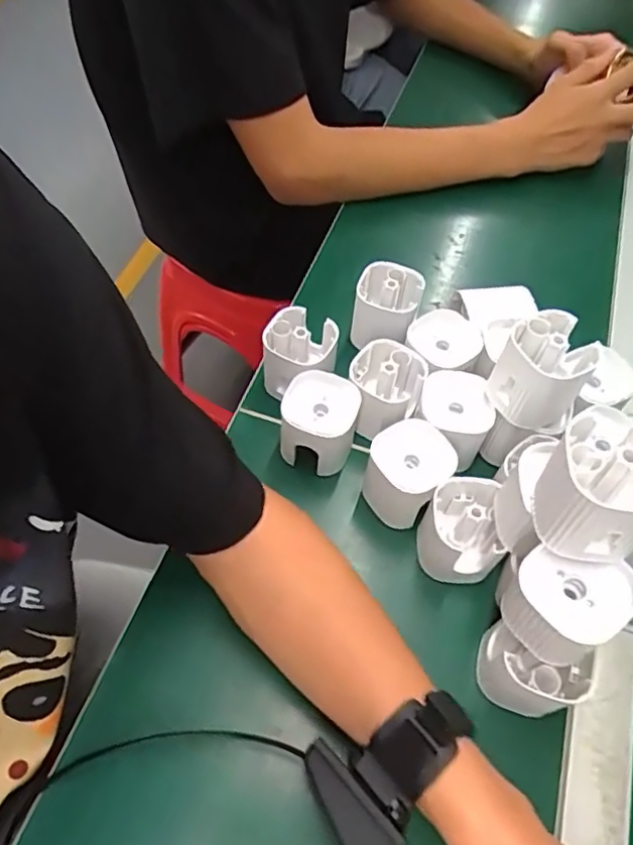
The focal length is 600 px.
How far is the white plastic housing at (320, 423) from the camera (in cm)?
46.6
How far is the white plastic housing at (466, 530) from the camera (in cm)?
42.7
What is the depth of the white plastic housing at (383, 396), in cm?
48.5
